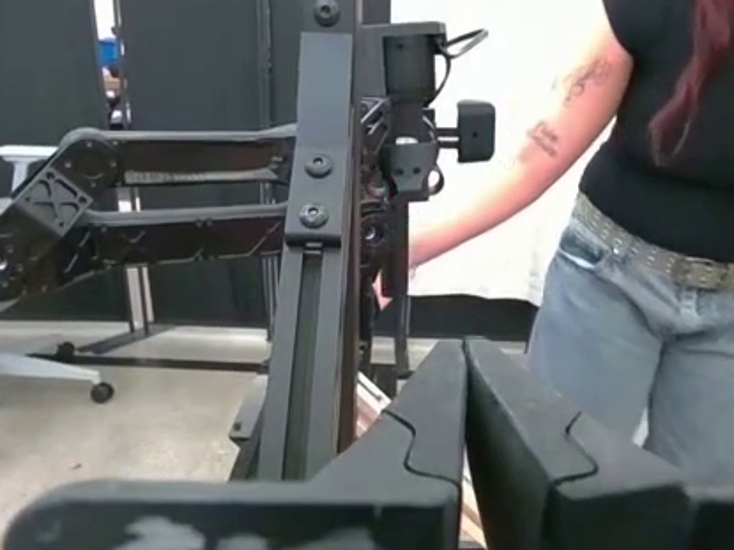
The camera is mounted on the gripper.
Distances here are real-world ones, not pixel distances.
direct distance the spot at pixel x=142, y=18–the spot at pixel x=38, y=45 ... 0.45 metres
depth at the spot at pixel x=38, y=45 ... 2.31 metres
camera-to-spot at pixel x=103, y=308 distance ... 2.73 metres
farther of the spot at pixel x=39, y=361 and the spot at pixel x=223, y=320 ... the spot at pixel x=223, y=320
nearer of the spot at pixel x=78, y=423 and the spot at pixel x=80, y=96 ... the spot at pixel x=78, y=423
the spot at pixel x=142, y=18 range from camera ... 2.23 metres
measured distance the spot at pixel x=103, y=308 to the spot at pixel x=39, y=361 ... 0.58 metres
